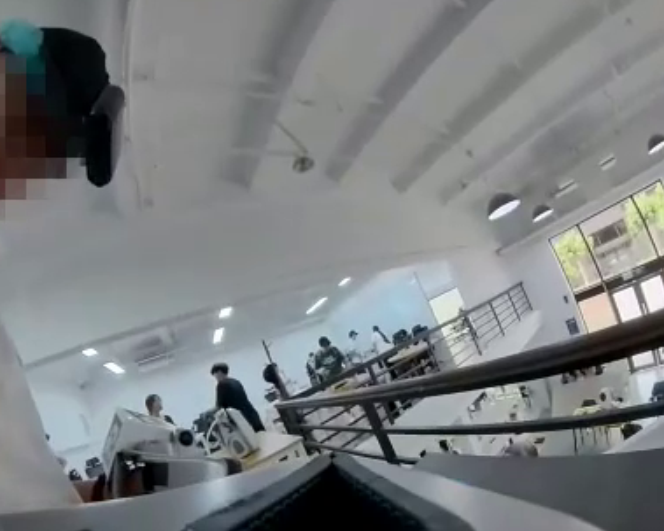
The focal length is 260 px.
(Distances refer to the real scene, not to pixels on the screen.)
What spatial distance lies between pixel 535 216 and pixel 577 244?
176.7 centimetres

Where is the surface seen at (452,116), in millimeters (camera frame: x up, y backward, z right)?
(2172, -3497, 1662)

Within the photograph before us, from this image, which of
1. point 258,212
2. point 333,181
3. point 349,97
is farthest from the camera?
point 333,181

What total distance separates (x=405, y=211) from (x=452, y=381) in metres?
4.380

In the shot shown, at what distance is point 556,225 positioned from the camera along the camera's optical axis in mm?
5422

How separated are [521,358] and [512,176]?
596.5 centimetres

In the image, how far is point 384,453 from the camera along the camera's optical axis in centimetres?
106.0

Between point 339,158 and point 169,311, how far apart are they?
2819 mm

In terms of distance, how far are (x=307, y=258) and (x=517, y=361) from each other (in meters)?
3.001

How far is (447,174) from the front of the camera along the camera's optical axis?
4.651 m

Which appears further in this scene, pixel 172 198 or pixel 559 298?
pixel 559 298

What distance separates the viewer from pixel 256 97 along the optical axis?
2.202m

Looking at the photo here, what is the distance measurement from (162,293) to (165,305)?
0.441 feet

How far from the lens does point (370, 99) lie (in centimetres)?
291.5

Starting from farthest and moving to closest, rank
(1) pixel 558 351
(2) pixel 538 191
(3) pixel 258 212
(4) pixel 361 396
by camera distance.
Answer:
(2) pixel 538 191 → (3) pixel 258 212 → (4) pixel 361 396 → (1) pixel 558 351

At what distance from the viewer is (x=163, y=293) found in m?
2.453

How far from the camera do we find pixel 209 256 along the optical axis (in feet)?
9.327

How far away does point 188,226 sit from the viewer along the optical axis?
2.834 m

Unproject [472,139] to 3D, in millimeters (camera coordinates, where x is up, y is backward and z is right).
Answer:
(2082, -3906, 2167)

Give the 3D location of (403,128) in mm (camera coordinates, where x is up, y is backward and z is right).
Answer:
(1874, -3489, 944)

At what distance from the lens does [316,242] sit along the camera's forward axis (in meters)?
3.623

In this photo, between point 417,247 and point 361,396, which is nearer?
point 361,396

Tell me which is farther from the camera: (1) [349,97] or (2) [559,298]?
(2) [559,298]
